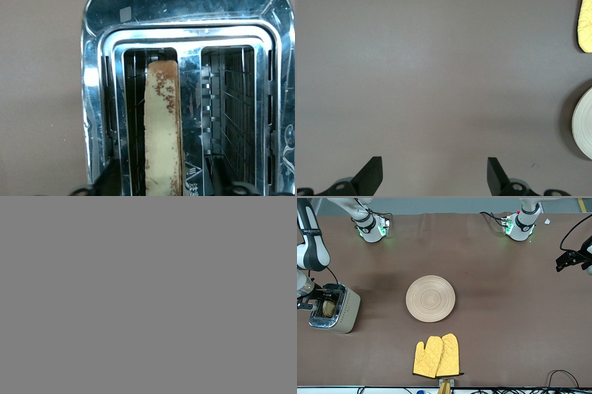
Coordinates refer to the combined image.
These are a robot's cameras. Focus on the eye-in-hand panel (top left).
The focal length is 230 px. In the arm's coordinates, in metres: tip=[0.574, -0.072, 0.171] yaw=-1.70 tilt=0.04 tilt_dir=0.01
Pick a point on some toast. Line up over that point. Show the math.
Toast: at (162, 132)
Where the gripper would land: (166, 168)
Gap right in the image ~ 0.000 m
Gap up in the image ~ 0.036 m
Image right, in the arm's axes = (cos(yaw), sin(yaw)) = (cos(-1.70), sin(-1.70)) = (-0.129, -0.992)
Image up, in the arm's axes = (-sin(yaw), cos(yaw)) = (0.992, -0.129)
Move = gap right * image right + gap up * image up = 0.000 * (-0.129, -0.992) + 0.036 * (0.992, -0.129) = (0.036, -0.005) m
Goal = tip + move = (0.574, -0.072) + (0.036, -0.005) = (0.610, -0.077) m
Length of the move = sqrt(0.036**2 + (-0.005)**2) = 0.036 m
Lined up before moving (within 0.02 m)? 0.036 >= 0.02, so no
